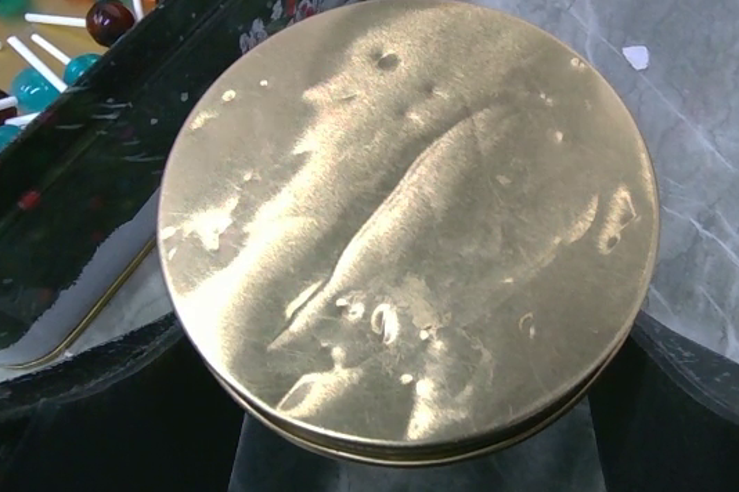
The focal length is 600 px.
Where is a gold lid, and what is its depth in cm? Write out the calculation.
Pixel: (407, 239)
Endpoints: (176, 308), (645, 152)
Size in pixels = sqrt((645 - 176)^2 + (308 - 152)^2) = 494 px
True size ≈ 7.8 cm
Distance = focal length * true size / size in pixels = 600 * 7.8 / 494 = 9.5 cm
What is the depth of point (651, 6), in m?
0.203
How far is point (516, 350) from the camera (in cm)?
8.6
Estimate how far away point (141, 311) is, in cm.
15.7
